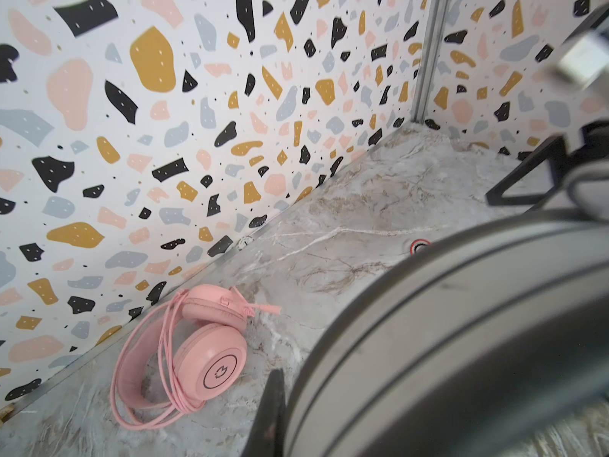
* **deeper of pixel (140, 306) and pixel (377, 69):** Pixel (377, 69)
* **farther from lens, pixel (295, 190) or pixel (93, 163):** Pixel (295, 190)
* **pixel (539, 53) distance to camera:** 55.0 cm
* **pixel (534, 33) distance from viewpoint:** 54.2 cm
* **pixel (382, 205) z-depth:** 57.2 cm
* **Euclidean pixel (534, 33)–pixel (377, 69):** 29.8 cm
